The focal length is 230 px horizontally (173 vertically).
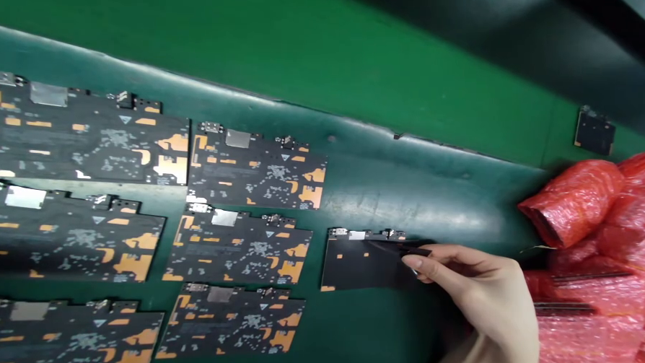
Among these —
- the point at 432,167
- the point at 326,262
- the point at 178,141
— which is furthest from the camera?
the point at 432,167

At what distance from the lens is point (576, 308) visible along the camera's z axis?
0.568 ft

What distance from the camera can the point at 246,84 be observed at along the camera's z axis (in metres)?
0.199

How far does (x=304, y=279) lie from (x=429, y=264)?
0.357 feet

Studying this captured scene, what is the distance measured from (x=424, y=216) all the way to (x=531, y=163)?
0.182 meters

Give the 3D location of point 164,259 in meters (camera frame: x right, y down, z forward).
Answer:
(-0.106, 0.071, 0.161)

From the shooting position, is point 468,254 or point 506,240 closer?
point 468,254

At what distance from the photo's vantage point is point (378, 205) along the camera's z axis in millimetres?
205

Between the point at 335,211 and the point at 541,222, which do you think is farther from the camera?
the point at 541,222

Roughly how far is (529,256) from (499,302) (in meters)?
0.172

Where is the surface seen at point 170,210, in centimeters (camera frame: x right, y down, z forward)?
(-10.1, 2.7, 16.3)

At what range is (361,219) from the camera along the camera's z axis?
7.88 inches

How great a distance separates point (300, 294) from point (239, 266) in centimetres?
6.1

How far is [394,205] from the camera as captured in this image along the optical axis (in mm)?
209

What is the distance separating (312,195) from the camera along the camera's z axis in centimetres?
18.7

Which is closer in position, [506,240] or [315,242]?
[315,242]

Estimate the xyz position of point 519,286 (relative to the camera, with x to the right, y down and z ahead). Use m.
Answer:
(0.153, 0.107, 0.153)

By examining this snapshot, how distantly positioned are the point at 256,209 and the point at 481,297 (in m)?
0.190

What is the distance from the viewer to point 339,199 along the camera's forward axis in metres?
0.196

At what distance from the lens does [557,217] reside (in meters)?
0.220

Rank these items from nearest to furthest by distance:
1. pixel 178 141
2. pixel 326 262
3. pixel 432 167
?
pixel 178 141, pixel 326 262, pixel 432 167

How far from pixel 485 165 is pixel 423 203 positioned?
0.304 ft

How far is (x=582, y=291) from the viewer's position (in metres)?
0.181
